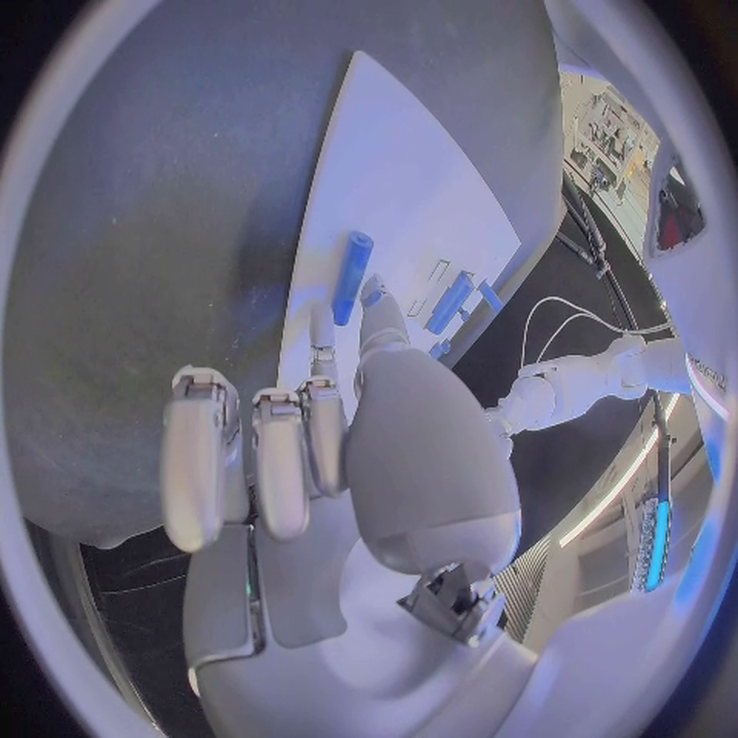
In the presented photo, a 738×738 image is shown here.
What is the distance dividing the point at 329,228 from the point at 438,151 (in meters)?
0.077

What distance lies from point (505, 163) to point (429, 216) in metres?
0.102

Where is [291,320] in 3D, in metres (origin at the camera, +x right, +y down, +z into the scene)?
(-0.045, -0.024, 0.128)

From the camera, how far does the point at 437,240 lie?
155 mm

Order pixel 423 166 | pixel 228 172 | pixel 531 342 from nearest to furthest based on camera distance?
pixel 228 172 < pixel 423 166 < pixel 531 342

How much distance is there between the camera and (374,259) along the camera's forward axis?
13.2cm

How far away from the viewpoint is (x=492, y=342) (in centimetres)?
74.2

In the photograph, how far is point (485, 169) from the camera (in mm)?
121

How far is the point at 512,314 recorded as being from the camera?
0.659 meters

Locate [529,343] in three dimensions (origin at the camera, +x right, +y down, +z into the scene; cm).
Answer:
(62.5, -7.2, 62.3)

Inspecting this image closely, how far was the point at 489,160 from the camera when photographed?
11.7 centimetres

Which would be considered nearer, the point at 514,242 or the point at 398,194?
the point at 398,194

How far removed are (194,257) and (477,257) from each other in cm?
27.2

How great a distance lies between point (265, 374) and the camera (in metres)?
0.154

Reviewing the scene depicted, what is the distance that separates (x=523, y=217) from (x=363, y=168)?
0.985 ft

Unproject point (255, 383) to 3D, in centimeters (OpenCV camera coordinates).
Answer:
(-8.5, 1.0, 15.4)

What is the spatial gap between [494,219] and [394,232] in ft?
0.491

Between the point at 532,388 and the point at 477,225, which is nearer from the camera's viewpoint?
the point at 477,225

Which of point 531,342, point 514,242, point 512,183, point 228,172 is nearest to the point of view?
point 228,172

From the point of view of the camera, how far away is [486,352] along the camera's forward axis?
769mm

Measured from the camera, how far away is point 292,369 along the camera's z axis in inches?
6.47

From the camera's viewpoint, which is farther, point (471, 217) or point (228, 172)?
point (471, 217)
